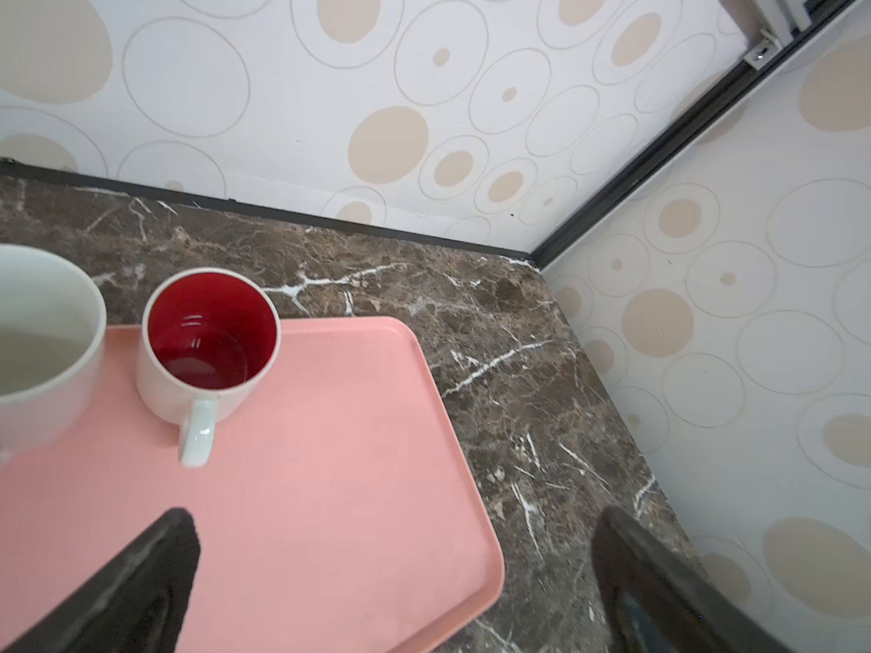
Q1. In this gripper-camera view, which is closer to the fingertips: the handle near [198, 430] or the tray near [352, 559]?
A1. The handle

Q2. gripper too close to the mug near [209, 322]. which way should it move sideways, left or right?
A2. Right

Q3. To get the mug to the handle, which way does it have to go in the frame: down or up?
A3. Down

